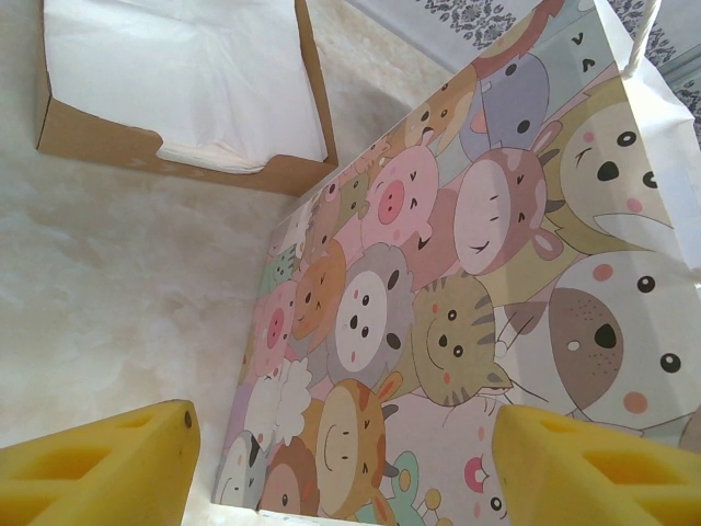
Please tell me whether the surface at (481, 335) or the surface at (638, 316) is farther from the camera. Answer in a sentence.
=> Seen from the camera, of the surface at (481, 335) and the surface at (638, 316) the further one is the surface at (481, 335).
Please tell me whether the surface at (128, 104) or the surface at (470, 468) is farther from the camera. Answer in a sentence.
=> Seen from the camera, of the surface at (128, 104) and the surface at (470, 468) the further one is the surface at (128, 104).
Please tell me whether the surface at (219, 349) or the surface at (48, 277) is farther from the camera. Answer in a sentence.
=> Seen from the camera, of the surface at (219, 349) and the surface at (48, 277) the further one is the surface at (219, 349).
Estimate the distance between the camera and the surface at (241, 404). Answer in a sentence.
=> The surface at (241, 404) is at a depth of 0.29 m.
The surface at (470, 468) and the surface at (219, 349): distance? Answer in a sentence.
=> The actual distance between the surface at (470, 468) and the surface at (219, 349) is close to 0.21 m.
